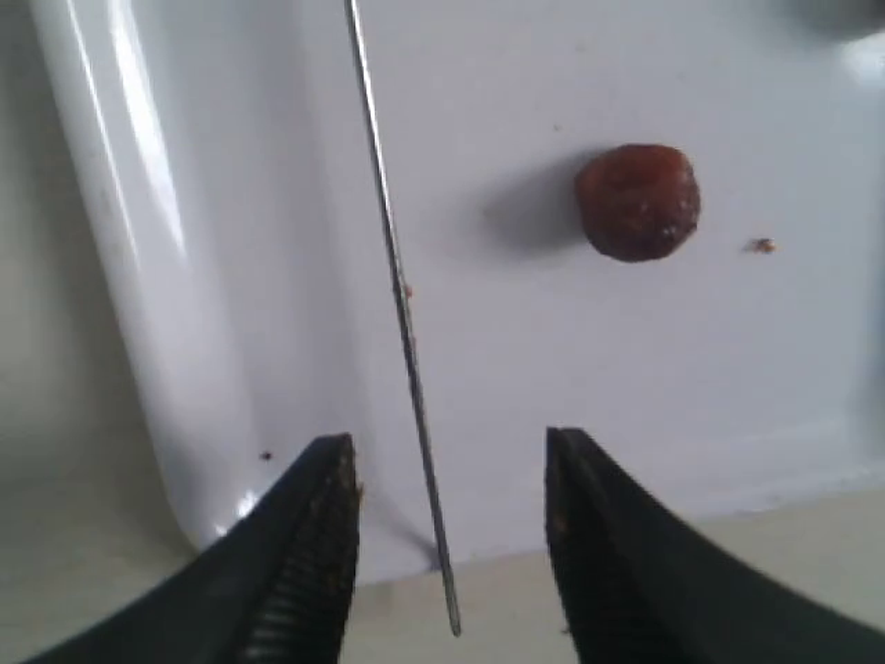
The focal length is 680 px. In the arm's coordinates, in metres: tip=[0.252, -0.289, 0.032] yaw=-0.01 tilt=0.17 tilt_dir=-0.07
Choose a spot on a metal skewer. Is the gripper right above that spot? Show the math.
Metal skewer: at (401, 291)
Where the gripper would land: (419, 383)
Offset right in the image ~ -0.004 m
Offset up in the image ~ 0.022 m
Image right, in the arm's axes = (cos(yaw), sin(yaw)) = (cos(-0.01), sin(-0.01)) = (1.000, -0.010)
Image up, in the arm's axes = (-sin(yaw), cos(yaw)) = (0.010, 1.000)
Move = offset right * image right + offset up * image up = -0.004 * (1.000, -0.010) + 0.022 * (0.010, 1.000) = (-0.004, 0.022) m
New position = tip + move = (0.252, -0.289) + (-0.004, 0.022) = (0.248, -0.267) m
Length of the move = sqrt((-0.004)**2 + 0.022**2) = 0.022 m
Lined up (within 0.02 m)? 0.022 >= 0.02, so no
